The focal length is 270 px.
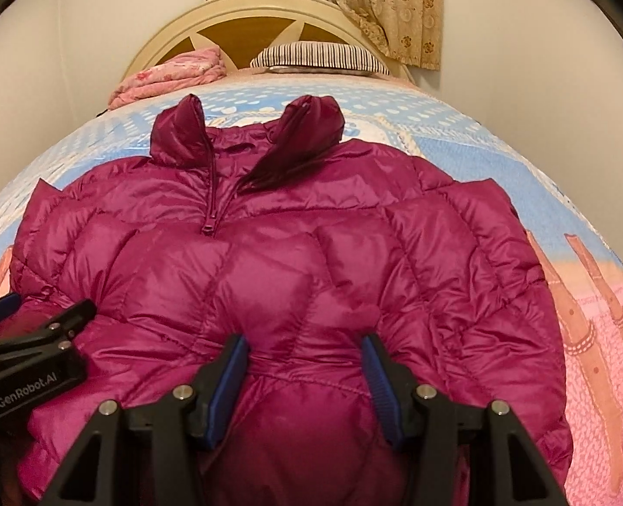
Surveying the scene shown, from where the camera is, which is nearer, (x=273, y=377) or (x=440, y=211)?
(x=273, y=377)

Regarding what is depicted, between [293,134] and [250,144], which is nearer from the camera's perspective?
[293,134]

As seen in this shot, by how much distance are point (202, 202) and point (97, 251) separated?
3.39 inches

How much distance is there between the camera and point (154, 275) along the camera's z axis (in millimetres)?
120

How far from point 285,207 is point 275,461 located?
0.485 ft

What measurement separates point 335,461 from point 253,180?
0.18 metres

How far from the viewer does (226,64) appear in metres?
1.21

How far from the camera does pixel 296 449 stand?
73mm

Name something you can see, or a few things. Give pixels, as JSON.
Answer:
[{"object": "headboard", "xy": [239, 26]}]

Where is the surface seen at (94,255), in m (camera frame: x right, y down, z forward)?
(-0.140, -0.002, 0.130)

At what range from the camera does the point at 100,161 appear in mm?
329

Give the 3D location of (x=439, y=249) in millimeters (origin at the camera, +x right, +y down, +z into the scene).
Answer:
(71, -3, 136)

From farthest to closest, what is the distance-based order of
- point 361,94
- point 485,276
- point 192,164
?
point 361,94 → point 192,164 → point 485,276

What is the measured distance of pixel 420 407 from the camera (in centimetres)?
6.3

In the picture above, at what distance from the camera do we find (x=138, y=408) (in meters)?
0.06

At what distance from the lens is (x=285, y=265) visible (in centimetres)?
12.6

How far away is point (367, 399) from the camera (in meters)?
0.09
